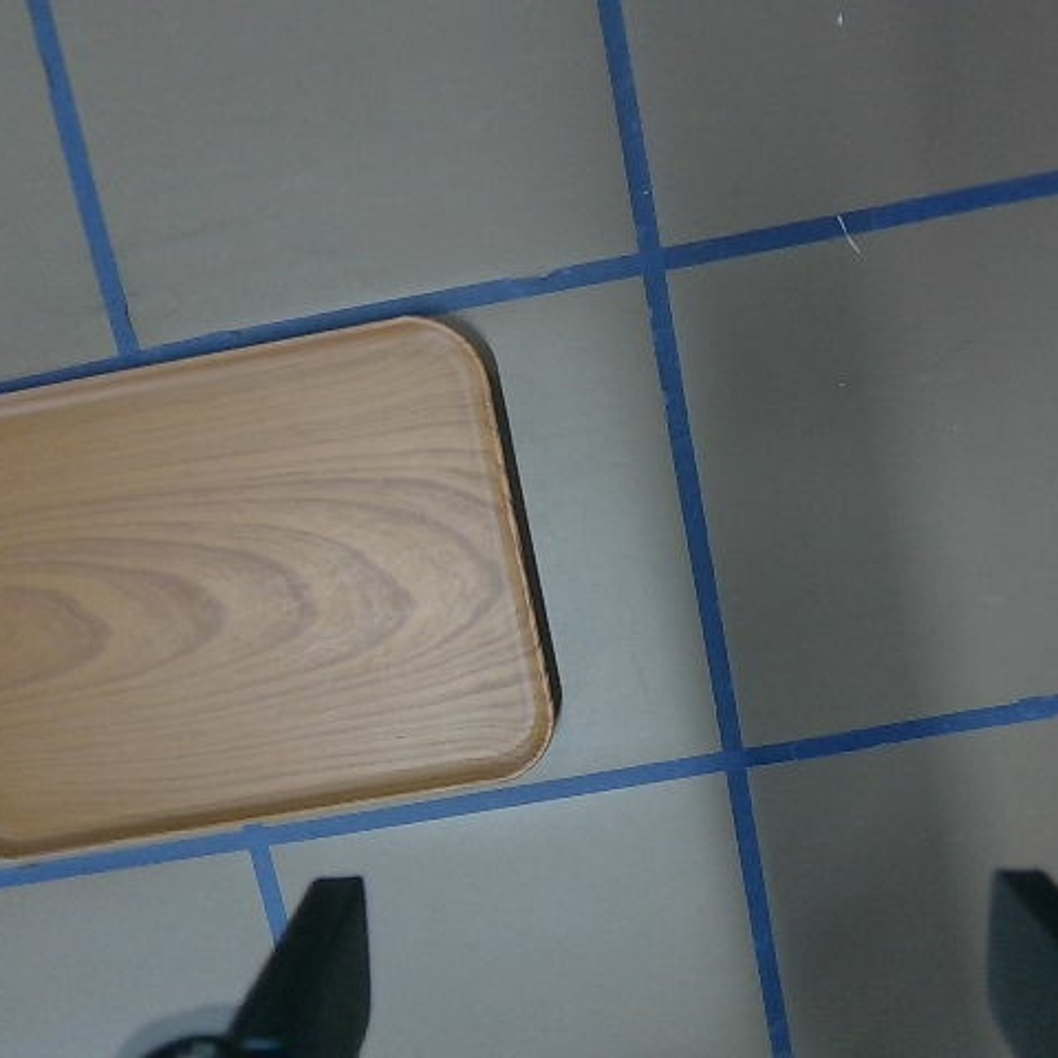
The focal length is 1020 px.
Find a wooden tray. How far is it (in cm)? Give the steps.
Location: (217, 589)
Endpoints: (163, 366), (246, 817)
Span in pixels = sqrt((246 - 163)^2 + (817 - 366)^2) = 459 px
True span ≈ 22.4 cm
Depth = focal length * true span / span in pixels = 1020 * 22.4 / 459 = 49.8 cm
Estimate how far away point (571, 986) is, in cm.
52.5
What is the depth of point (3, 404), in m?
0.473
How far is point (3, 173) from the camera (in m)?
0.455
